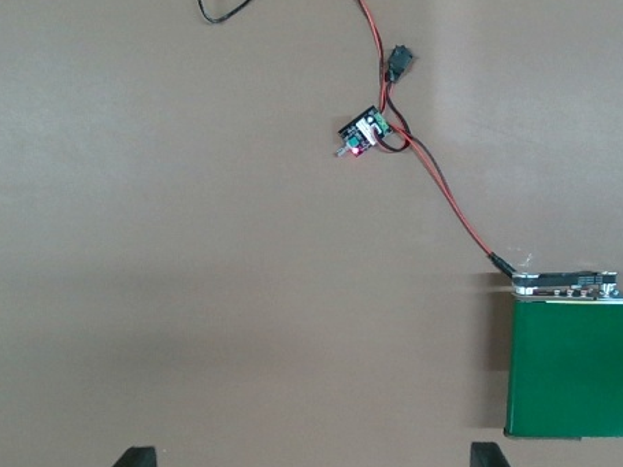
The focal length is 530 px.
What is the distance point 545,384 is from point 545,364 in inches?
0.83

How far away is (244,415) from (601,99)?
1.817 ft

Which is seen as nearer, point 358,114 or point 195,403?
point 358,114

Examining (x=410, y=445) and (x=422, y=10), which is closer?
(x=422, y=10)

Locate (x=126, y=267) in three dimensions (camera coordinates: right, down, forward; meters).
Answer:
(-0.214, 0.040, 0.632)

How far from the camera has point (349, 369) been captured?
0.624 meters

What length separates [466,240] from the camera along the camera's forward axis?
1.976 ft

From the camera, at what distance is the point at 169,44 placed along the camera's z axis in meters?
0.606

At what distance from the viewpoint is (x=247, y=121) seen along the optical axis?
0.608 m

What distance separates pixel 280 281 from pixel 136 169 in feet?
0.679

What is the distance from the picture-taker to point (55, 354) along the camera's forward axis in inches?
25.42

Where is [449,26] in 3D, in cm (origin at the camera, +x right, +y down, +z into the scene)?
(15.3, -22.8, 58.3)

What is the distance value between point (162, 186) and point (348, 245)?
223 millimetres

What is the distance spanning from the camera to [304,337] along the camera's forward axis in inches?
24.59

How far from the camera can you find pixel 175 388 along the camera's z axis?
0.640 metres

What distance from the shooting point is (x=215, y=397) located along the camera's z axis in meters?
0.638

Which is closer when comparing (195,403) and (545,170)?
(545,170)

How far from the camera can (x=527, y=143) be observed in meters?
0.588

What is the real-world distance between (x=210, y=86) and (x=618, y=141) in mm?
464

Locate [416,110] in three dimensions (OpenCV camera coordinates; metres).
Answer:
(0.119, -0.138, 0.594)

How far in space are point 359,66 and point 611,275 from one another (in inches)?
14.23
